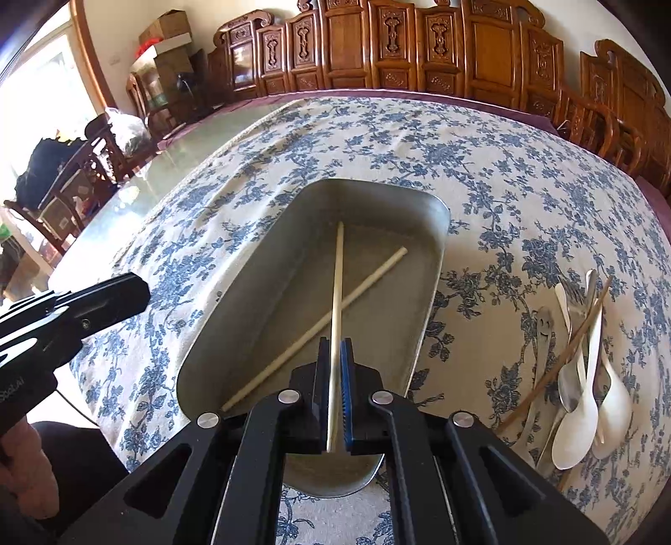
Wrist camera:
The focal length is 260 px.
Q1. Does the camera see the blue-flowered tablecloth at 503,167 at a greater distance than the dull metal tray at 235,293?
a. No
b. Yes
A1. b.

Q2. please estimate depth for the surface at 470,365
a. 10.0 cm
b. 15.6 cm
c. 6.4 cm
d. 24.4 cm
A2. b.

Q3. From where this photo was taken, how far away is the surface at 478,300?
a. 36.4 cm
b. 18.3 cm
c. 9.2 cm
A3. b.

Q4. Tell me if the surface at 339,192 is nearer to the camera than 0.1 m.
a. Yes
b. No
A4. b.

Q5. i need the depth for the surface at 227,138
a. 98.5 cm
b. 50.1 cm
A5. b.

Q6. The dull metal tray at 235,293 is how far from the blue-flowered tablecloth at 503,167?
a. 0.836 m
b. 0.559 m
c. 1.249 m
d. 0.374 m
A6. d.

